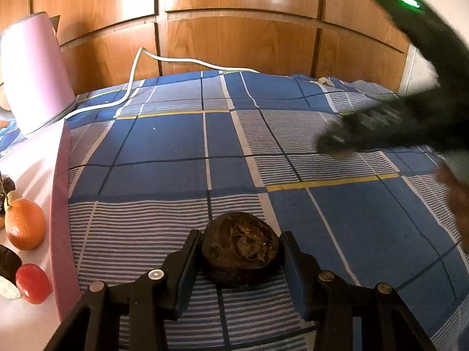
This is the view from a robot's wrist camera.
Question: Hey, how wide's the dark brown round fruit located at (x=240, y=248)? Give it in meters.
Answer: 0.040

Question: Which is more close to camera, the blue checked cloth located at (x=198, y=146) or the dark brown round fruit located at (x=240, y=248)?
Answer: dark brown round fruit

